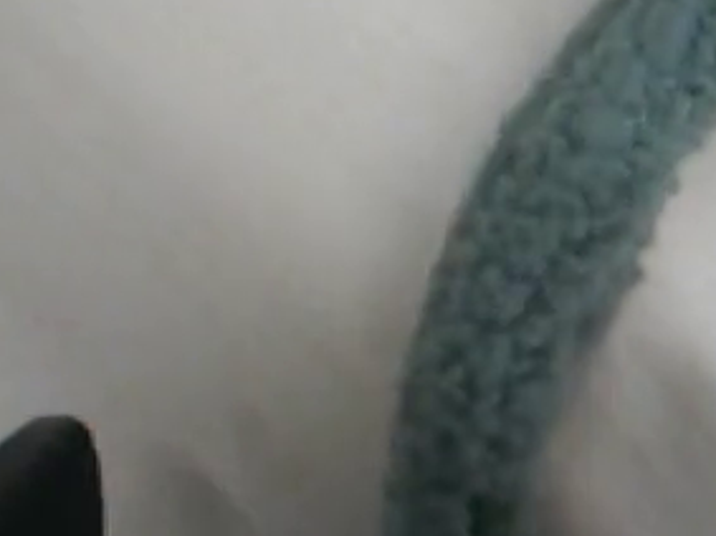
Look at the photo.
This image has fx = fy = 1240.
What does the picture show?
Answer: It shows a fuzzy, bumpy blue-green strip lying on a pale surface, with the dark tip of what may be a gripper finger at the lower left.
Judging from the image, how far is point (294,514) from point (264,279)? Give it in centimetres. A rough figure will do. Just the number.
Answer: 3
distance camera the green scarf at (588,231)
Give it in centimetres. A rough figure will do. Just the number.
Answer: 14
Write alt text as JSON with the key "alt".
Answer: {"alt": "A blurry close-up of a fuzzy, blue-green strip curving across a pale surface, with a dark rounded tip in the lower left corner."}
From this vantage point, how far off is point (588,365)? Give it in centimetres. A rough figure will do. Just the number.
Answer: 15
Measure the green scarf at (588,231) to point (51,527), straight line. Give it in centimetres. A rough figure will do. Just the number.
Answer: 7
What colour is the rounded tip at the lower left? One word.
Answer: Black
